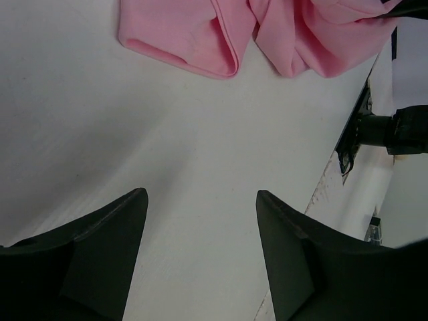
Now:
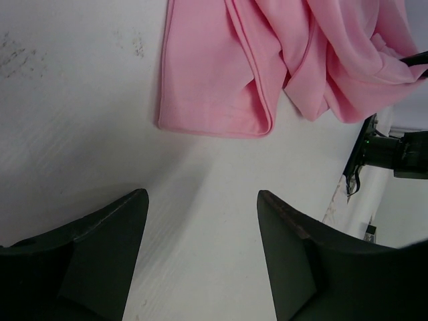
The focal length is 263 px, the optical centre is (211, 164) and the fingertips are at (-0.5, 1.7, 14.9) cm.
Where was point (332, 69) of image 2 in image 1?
[307, 15]
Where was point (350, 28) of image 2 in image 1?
out of view
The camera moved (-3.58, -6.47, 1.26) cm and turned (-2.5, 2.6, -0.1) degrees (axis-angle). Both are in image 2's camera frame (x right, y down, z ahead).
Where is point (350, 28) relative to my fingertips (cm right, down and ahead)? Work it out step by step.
In image 1: out of view, so can't triangulate
Depth by eye ~ 19.7 cm
Right of the camera ~ 10.6 cm
Down from the camera ~ -10.4 cm
From the fingertips = (right, down, depth) - fingertips = (10.6, -10.4, 19.7) - (-0.5, 1.7, 14.9) = (11.1, -12.1, 4.8) cm
If I closed now, would that point be between the fingertips? no
